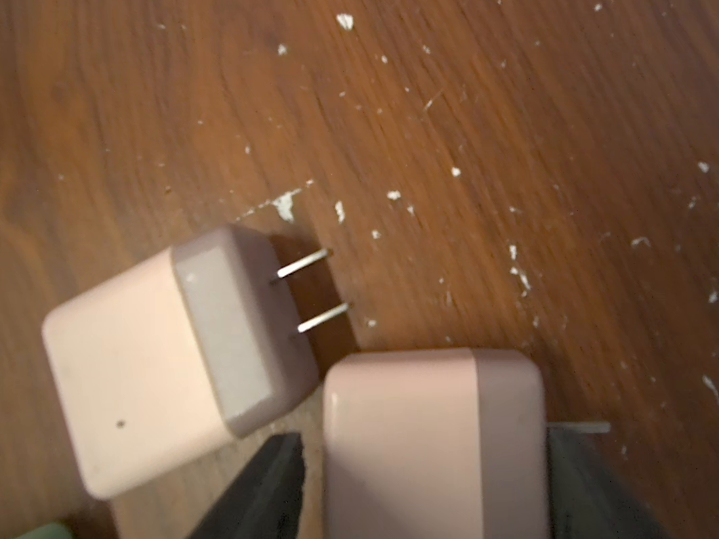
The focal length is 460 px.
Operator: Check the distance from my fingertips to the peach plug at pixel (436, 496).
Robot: 0.7cm.
